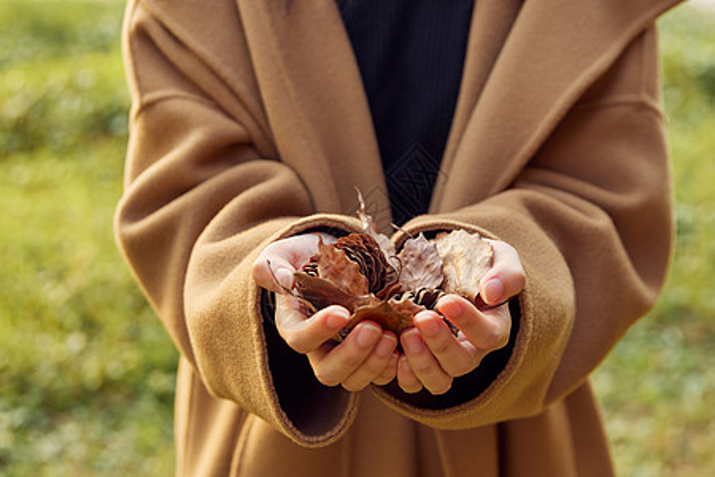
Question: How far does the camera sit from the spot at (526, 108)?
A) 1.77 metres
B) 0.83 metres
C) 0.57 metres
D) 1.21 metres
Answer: D) 1.21 metres

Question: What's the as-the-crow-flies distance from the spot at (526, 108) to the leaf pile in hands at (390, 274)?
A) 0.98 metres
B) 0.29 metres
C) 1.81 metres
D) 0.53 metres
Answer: B) 0.29 metres

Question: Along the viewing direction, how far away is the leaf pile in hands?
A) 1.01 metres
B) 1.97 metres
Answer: A) 1.01 metres

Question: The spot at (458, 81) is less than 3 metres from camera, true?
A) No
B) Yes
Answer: B) Yes

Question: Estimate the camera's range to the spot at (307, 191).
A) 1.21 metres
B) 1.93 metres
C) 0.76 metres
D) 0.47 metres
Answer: A) 1.21 metres

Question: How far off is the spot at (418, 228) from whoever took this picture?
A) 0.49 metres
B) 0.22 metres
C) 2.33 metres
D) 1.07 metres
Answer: D) 1.07 metres

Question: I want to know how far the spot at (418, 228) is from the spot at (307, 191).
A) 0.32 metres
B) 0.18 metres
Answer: B) 0.18 metres

